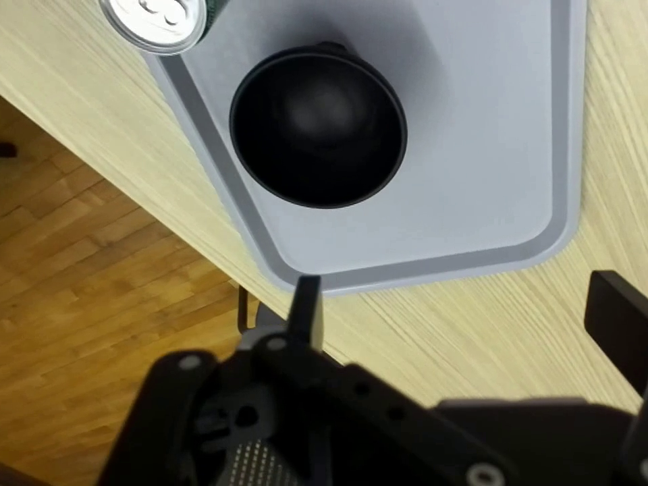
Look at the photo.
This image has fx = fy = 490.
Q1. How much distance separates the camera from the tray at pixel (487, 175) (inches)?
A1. Roughly 16 inches.

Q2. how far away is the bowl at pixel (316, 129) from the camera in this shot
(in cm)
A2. Roughly 39 centimetres.

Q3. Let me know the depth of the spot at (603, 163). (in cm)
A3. Roughly 40 centimetres.

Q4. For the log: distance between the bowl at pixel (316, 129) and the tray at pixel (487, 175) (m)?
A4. Roughly 0.15 metres.

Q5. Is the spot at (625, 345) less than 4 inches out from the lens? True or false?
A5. False.

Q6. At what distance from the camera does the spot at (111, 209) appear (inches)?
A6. Roughly 57 inches.

